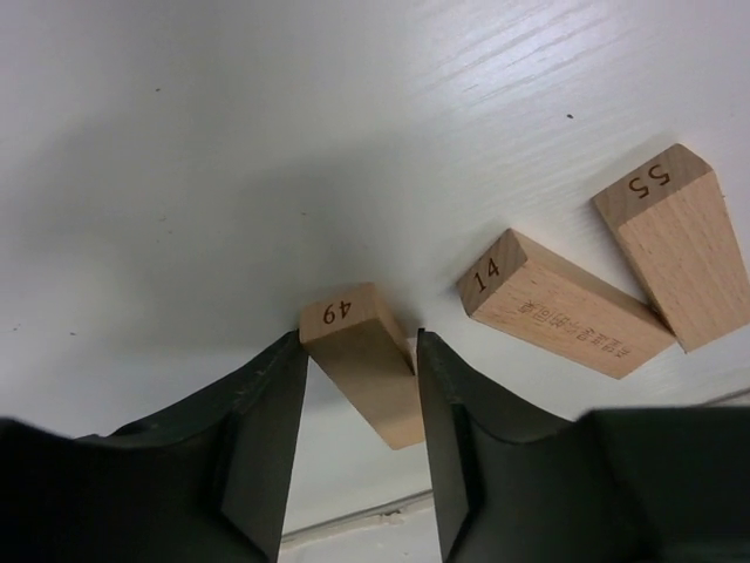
How far does the wood block near (522, 290) lie from the point of view of this shot?
Roughly 0.127 metres
How wide should I open the fingers to get around the smooth tan wooden tower near (353, 334)?
Roughly 0.027 metres
For my lab report, what is the width of the wood block near (522, 290)?
Roughly 0.027 metres
